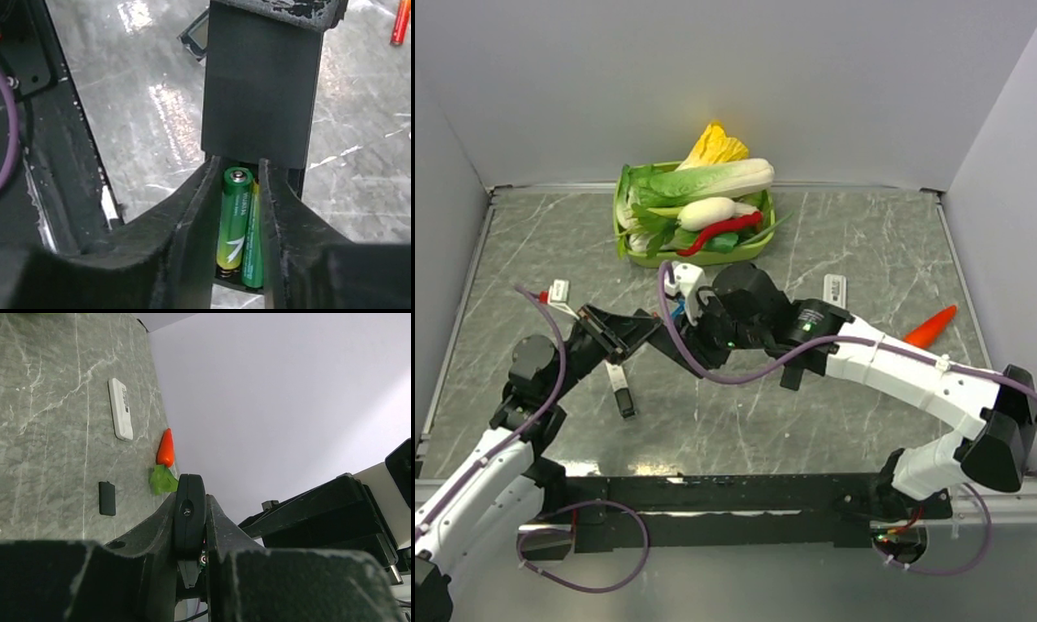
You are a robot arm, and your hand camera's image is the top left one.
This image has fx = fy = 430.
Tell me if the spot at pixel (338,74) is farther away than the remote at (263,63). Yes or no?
yes
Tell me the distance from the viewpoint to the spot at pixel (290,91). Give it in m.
It's roughly 0.139 m from the lens.
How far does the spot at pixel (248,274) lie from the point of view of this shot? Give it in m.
0.165 m from the camera.
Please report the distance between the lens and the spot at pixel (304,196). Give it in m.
Maybe 0.358 m.
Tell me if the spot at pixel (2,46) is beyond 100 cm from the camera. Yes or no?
no
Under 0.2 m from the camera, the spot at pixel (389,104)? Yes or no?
no
